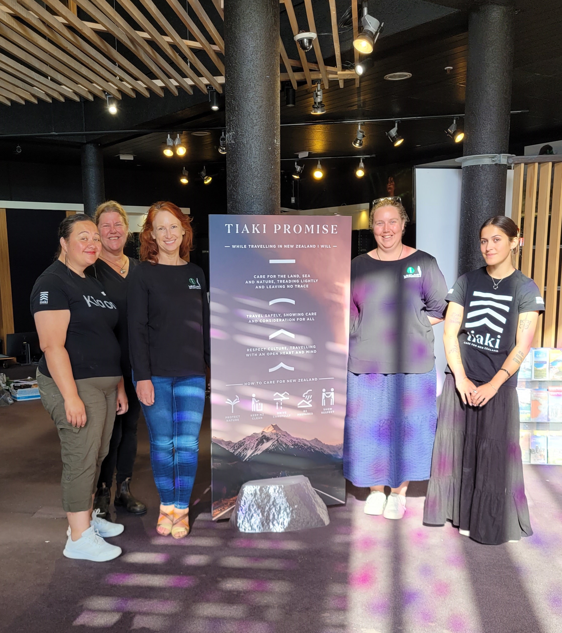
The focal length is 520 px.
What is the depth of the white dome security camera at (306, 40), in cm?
340.8
